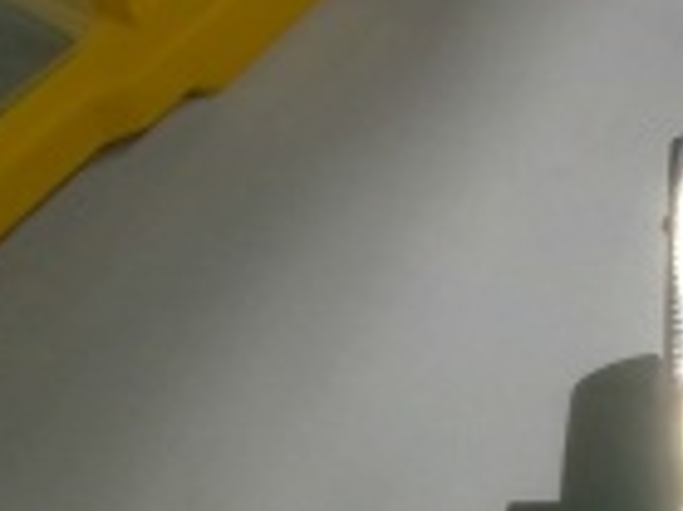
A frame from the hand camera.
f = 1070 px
### What is the distance between the point at (41, 429) and the point at (31, 253), measured point to point?
A. 4 cm
B. 3 cm
A.

### In the actual world, the point at (184, 287) is how far from the point at (606, 218)?
A. 6 cm
B. 4 cm
C. 10 cm
C.

### Compute the depth of the point at (405, 331) in camera coordinates.
A. 24 cm
B. 16 cm
A.

